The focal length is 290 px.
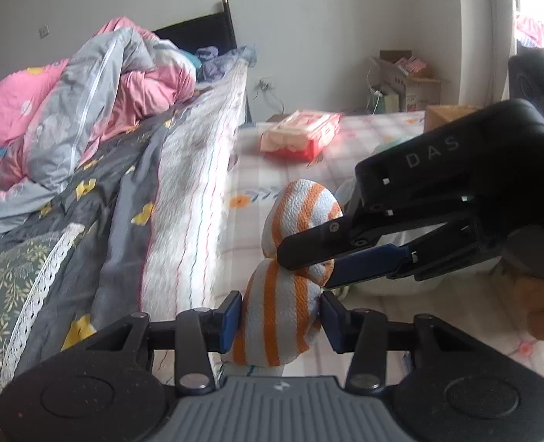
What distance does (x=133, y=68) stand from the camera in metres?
0.846

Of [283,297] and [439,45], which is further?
[439,45]

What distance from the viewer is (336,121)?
597mm

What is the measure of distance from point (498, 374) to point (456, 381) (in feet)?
0.043

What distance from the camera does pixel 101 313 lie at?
0.238 metres

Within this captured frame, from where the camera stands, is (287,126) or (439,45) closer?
(287,126)

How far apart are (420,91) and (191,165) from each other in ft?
5.591

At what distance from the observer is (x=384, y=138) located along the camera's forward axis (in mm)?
585

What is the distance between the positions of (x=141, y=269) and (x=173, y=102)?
922mm

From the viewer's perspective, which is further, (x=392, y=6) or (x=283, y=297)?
(x=392, y=6)

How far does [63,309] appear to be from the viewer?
268 millimetres

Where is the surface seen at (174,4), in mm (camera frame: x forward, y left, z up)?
(1434, 651, 1430)

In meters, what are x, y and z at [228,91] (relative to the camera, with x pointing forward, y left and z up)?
(0.980, 0.162, 0.475)

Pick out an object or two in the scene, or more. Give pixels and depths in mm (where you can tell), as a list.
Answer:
- white fringed blanket (193,205): 371 mm
- pink duvet (14,120)
- grey quilt (96,197): 517 mm
- red tissue pack (301,133): 526 mm

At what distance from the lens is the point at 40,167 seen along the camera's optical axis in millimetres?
595

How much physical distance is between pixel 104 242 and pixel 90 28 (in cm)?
203.6

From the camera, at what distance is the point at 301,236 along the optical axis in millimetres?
135

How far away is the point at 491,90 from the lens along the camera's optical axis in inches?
50.46
